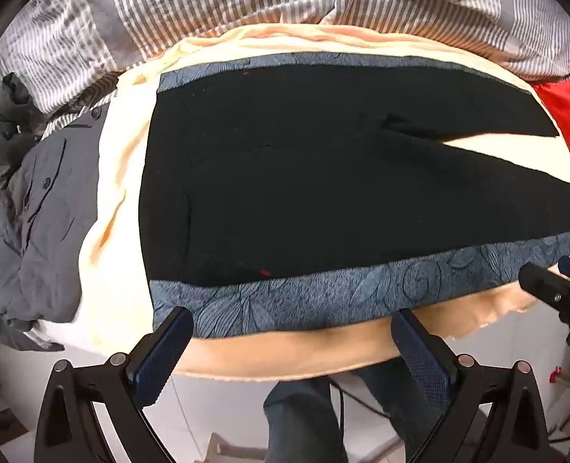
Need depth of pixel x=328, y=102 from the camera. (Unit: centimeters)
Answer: 24.7 cm
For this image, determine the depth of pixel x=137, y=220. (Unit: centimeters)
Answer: 23.5 cm
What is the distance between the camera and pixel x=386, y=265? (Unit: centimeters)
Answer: 21.0 cm
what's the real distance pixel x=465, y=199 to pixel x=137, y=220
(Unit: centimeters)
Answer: 38.0 cm
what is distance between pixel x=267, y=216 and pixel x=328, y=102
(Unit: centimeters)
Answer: 15.6 cm
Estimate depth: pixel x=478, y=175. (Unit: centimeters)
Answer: 22.1 cm
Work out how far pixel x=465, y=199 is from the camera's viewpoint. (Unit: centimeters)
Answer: 21.6 cm
